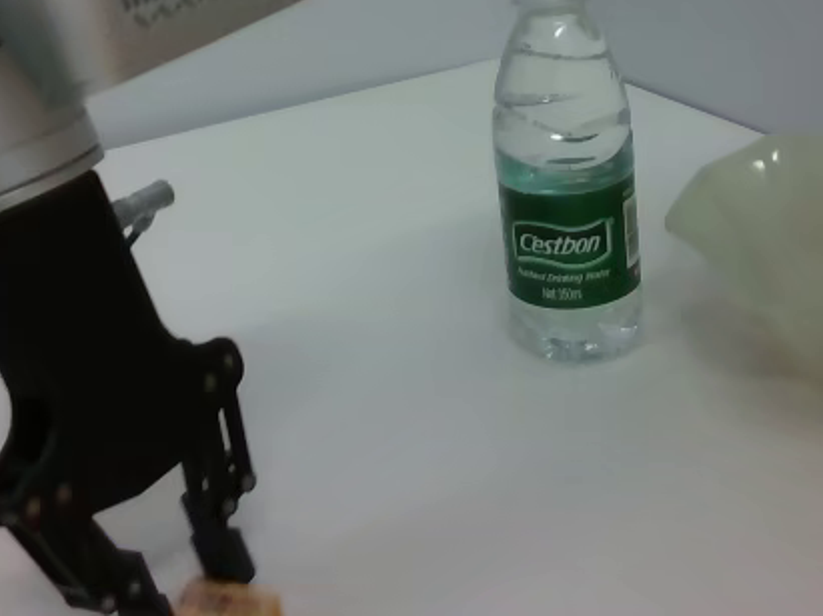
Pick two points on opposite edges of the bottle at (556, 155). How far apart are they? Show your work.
Actual size ≈ 5.8 cm
Endpoints: (496, 159), (632, 150)
Apparent size = sqrt((632 - 496)^2 + (159 - 150)^2) = 136 px
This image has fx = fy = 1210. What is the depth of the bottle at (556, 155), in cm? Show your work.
Distance = focal length * actual size / apparent size = 1210 * 5.8 / 136 = 51.6 cm
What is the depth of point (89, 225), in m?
0.348
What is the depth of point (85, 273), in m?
0.347
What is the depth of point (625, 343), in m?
0.539
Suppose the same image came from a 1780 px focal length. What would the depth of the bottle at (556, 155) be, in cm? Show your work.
Distance = focal length * actual size / apparent size = 1780 * 5.8 / 136 = 75.9 cm
